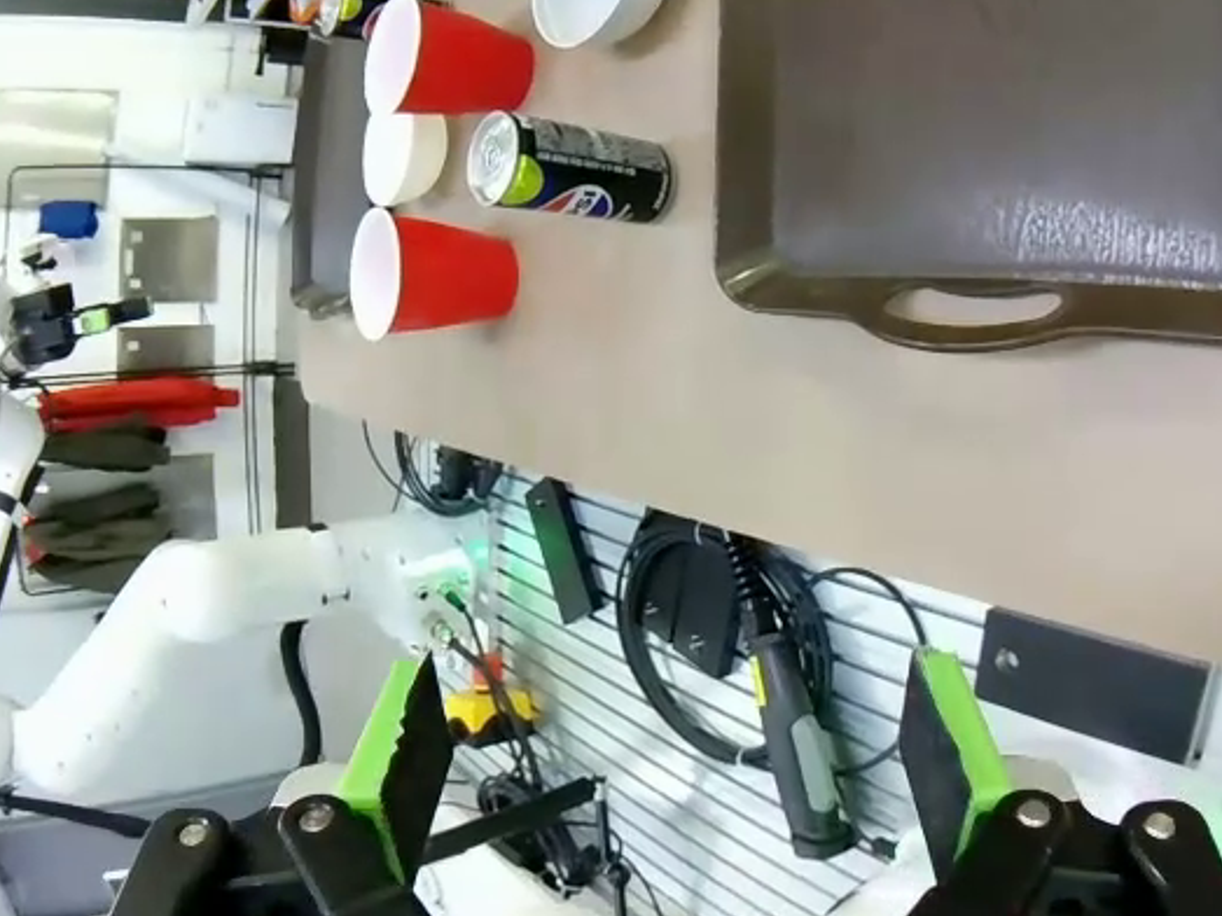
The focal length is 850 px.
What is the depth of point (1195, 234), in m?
0.272
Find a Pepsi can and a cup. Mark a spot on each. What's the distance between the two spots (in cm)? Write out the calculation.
Pepsi can: pixel (529, 162), depth ≈ 42.7 cm
Cup: pixel (426, 276), depth ≈ 57.2 cm
Gap across the image ≈ 10.1 cm
Depth gap = 57.2 - 42.7 = 14.5 cm
Distance = sqrt(gap across the image^2 + depth gap^2) = sqrt(10.1^2 + 14.5^2) = 17.7 cm
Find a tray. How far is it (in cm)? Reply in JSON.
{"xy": [1003, 68], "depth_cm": 32.6}
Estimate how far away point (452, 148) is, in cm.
72.1
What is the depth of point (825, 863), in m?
0.630
